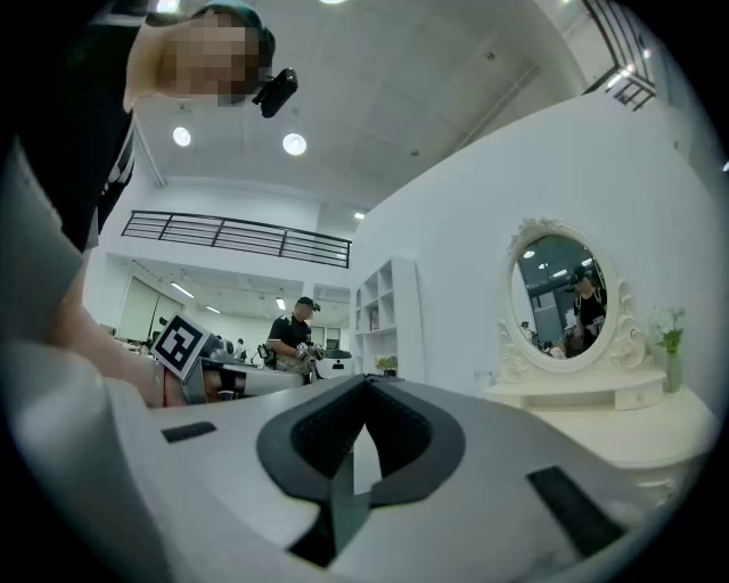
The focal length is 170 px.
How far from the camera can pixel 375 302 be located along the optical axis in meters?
1.769

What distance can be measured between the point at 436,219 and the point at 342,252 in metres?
2.924

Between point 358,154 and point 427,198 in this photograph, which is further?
point 358,154

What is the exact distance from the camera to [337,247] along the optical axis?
410.8 centimetres

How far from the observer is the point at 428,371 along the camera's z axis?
1.218 metres

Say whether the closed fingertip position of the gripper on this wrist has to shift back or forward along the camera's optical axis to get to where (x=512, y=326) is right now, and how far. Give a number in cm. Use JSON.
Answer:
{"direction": "forward", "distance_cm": 56.8}

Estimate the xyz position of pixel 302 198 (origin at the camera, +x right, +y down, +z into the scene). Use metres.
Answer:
(-1.830, -2.583, 4.511)

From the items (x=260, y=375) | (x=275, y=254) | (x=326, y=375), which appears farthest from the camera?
(x=275, y=254)

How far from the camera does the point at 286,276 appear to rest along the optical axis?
3.272m

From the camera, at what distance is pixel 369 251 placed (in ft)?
9.244

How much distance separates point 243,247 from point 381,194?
4064mm

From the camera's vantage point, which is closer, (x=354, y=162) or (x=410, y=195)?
(x=410, y=195)

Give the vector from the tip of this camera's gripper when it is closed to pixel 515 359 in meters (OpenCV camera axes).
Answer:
(0.720, 0.290, 0.518)

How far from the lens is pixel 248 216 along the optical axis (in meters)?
3.704

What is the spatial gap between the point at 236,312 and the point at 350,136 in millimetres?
6658

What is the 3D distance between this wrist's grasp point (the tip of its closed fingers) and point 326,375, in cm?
244.4

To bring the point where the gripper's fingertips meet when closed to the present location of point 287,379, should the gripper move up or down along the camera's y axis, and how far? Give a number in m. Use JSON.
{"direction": "down", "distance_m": 0.066}

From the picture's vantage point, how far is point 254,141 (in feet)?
9.937

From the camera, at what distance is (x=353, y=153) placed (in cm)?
374.6

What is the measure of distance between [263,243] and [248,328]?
4.073m

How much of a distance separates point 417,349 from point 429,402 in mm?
1372

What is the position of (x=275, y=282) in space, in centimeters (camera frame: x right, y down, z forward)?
(-194.7, -9.2, 345.3)

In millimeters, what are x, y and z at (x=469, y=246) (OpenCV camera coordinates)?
(718, -280, 1055)

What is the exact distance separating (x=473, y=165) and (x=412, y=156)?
12.368ft

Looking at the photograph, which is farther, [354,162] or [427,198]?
[354,162]

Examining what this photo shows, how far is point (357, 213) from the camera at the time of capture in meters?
5.215

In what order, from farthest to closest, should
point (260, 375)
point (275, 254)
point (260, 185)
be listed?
point (260, 185) → point (275, 254) → point (260, 375)
